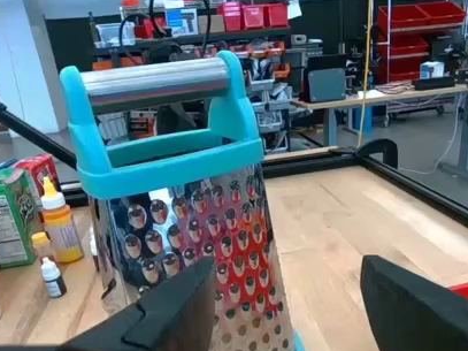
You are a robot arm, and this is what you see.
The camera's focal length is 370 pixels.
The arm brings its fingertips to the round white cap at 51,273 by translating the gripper 0.242 m to the left, 0.166 m down and 0.276 m forward.
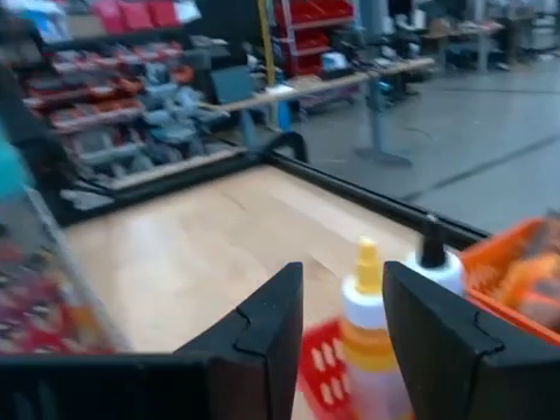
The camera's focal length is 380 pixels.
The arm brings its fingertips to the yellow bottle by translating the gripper 0.026 m to the right, 0.096 m down and 0.046 m forward.
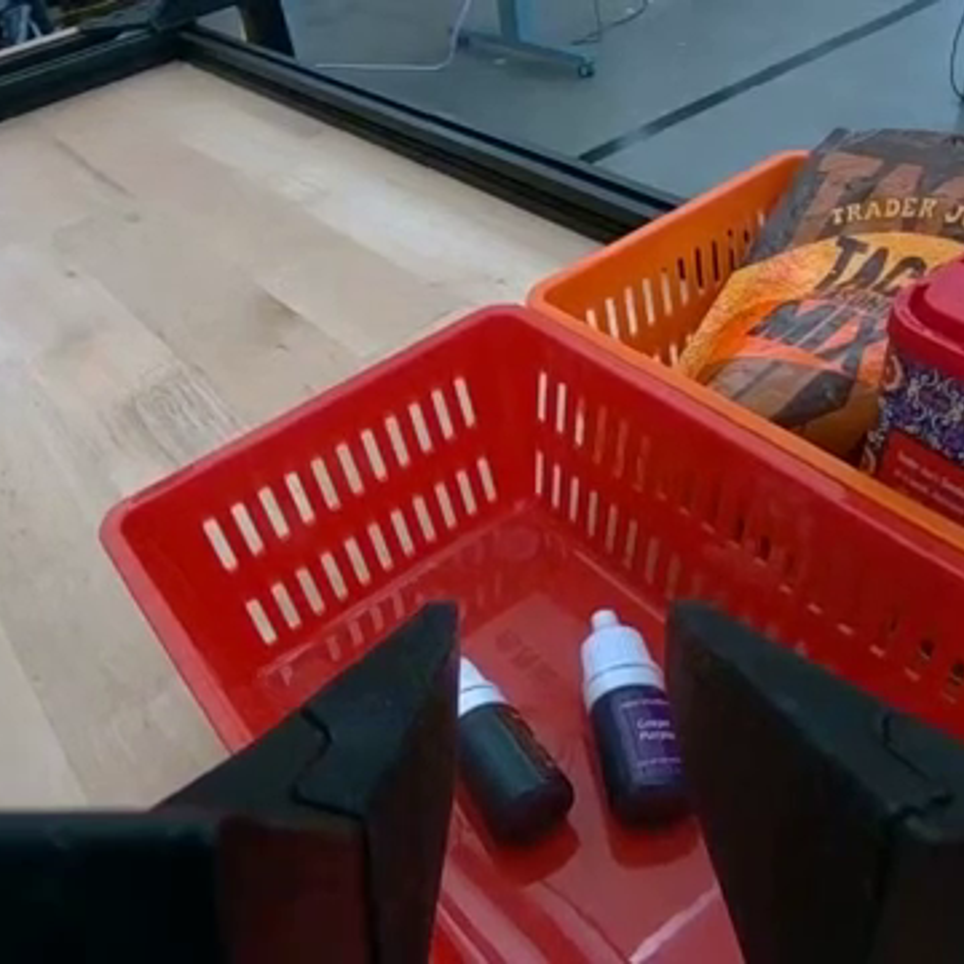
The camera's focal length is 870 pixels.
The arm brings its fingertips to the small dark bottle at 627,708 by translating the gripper 0.020 m to the right, 0.047 m down and 0.051 m forward.
